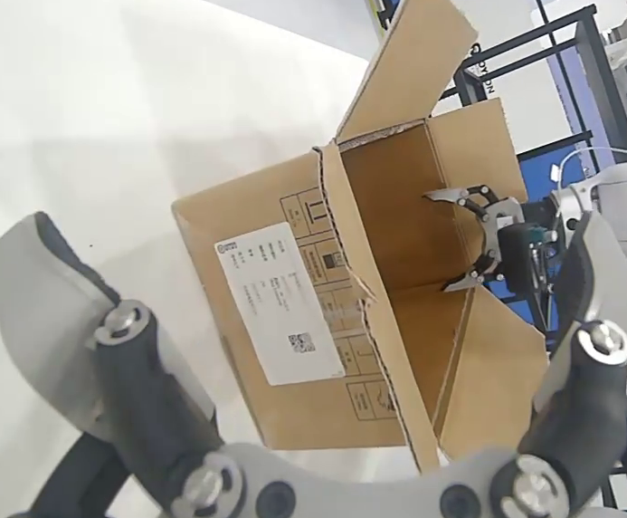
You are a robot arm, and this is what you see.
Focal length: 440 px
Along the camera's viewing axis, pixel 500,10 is 103.9 in out.
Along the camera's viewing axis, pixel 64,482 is 3.5 in out.
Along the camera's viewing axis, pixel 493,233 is 19.0 in out.
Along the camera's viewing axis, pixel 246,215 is 12.2 in out.
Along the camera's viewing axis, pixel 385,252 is 22.8 in out.
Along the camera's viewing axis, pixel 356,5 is 109.7 in out.
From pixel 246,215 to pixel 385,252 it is 12.0 in.
